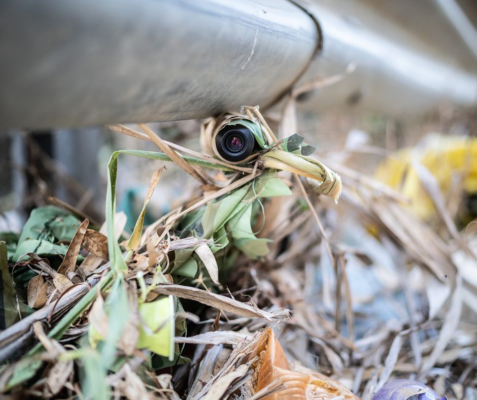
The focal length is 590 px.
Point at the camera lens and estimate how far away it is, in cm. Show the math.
Position in the image: (234, 142)
Edges: (215, 142), (254, 143)
Apparent span = sqrt((254 - 215)^2 + (143 - 142)^2) = 39 px
True span: about 2.4 cm
Depth = focal length * true span / apparent span = 590 * 2.4 / 39 = 36.3 cm
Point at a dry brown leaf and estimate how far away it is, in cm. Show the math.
Position in the image: (218, 301)
Edges: (158, 286), (286, 318)
Apparent span = sqrt((286 - 158)^2 + (318 - 286)^2) = 132 px
True span: about 7.3 cm
Depth = focal length * true span / apparent span = 590 * 7.3 / 132 = 32.6 cm
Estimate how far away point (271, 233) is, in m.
0.434
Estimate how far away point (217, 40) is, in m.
0.312
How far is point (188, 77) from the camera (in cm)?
31.1
